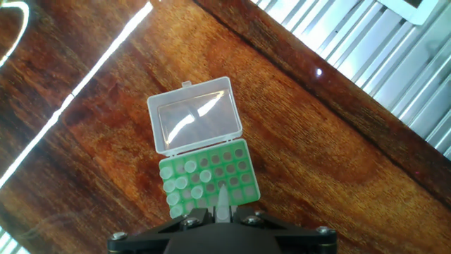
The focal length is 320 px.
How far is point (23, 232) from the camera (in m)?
0.58
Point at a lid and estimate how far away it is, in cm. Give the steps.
Pixel: (194, 118)
Endpoints: (152, 125), (235, 104)
Size in pixels = sqrt((235 - 152)^2 + (125 - 104)^2) = 86 px
Real size: about 12.6 cm
Distance from the camera = focal length * real size / size in pixels = 320 * 12.6 / 86 = 46.9 cm
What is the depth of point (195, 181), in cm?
43.0
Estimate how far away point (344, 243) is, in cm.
55.5
